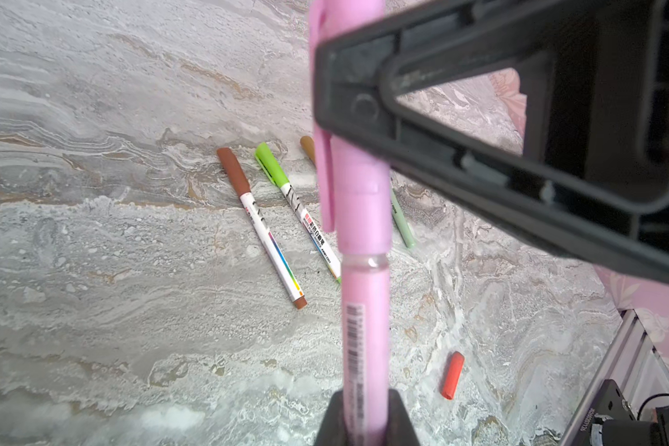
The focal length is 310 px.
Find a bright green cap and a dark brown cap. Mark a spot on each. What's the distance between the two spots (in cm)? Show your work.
Bright green cap: pixel (264, 155), depth: about 27.6 cm
Dark brown cap: pixel (231, 165), depth: about 25.6 cm
Offset in the image plane: about 2.4 cm
Depth offset = 27.6 - 25.6 = 2.0 cm
Distance = sqrt(offset in the image plane^2 + depth offset^2) = sqrt(2.4^2 + 2.0^2) = 3.1 cm
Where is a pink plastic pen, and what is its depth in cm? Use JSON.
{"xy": [348, 4], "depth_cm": 6.0}
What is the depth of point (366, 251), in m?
0.064
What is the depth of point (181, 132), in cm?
25.4
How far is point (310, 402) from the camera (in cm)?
23.1
